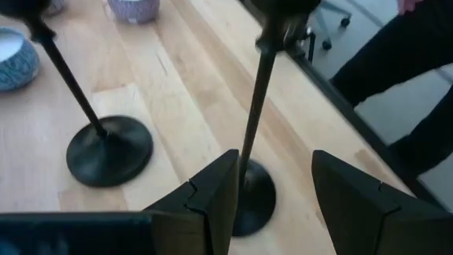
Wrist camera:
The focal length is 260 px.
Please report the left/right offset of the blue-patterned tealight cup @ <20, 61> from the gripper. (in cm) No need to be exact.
Roughly 24 centimeters to the left for the blue-patterned tealight cup @ <20, 61>.

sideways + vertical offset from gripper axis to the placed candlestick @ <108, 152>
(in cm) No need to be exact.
To line the gripper up with the placed candlestick @ <108, 152> in its own frame, it should move 14 centimeters to the left and 5 centimeters down.

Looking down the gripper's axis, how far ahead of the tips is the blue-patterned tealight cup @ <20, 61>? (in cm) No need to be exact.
16 centimeters more.

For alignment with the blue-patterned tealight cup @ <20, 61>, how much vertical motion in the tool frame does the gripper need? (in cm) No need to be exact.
Go 2 centimeters up.

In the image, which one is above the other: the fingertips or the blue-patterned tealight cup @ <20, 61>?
The blue-patterned tealight cup @ <20, 61> appears above the fingertips in the image.

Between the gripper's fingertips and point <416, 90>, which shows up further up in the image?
Point <416, 90> is further up in the image.

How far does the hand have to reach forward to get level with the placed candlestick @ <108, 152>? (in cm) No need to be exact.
Approx. 10 centimeters.

